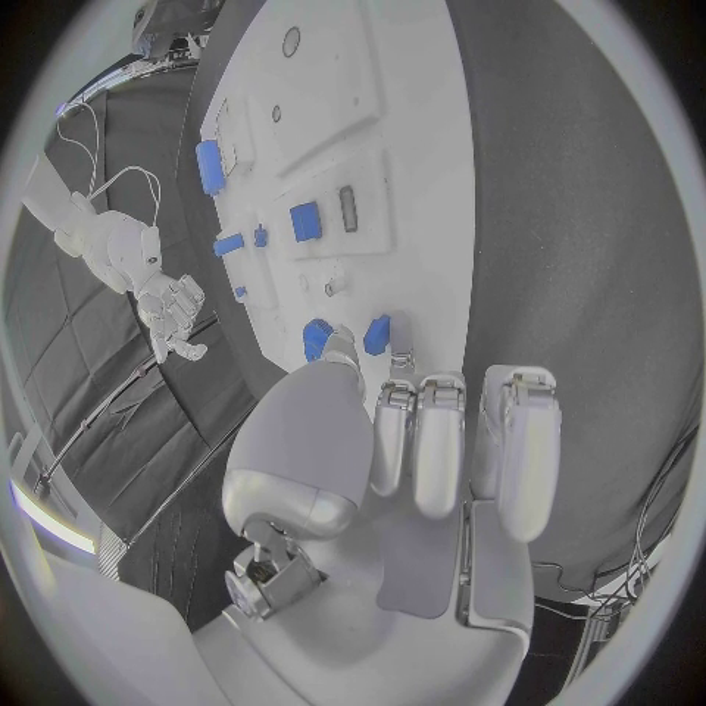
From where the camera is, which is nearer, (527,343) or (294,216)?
(527,343)

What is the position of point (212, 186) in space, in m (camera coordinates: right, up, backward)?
(-0.201, 0.187, -0.197)

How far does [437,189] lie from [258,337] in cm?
37.2

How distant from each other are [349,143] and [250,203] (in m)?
0.160

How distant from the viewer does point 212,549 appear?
593 mm

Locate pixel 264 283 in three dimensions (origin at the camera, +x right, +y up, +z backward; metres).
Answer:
(-0.120, 0.073, -0.233)

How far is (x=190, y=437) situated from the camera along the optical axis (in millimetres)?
889

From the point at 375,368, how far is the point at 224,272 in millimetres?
390

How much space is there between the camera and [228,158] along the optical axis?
0.157 meters

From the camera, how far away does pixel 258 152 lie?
0.497 feet

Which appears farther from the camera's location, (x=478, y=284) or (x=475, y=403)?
(x=475, y=403)

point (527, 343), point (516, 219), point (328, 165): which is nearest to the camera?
point (516, 219)

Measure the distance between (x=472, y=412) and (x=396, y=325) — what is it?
0.082 m

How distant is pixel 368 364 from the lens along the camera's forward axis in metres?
0.188

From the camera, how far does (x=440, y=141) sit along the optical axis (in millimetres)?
75

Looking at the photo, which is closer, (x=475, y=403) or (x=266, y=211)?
(x=475, y=403)

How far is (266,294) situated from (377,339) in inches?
6.80

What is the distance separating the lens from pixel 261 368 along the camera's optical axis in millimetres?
463

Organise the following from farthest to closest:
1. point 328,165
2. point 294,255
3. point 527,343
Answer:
point 294,255
point 328,165
point 527,343

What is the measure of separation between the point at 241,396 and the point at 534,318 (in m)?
1.384

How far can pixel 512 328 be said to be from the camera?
9.7 cm

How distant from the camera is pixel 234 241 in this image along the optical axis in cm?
21.0

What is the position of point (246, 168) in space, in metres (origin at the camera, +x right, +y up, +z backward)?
(-0.122, 0.163, -0.164)
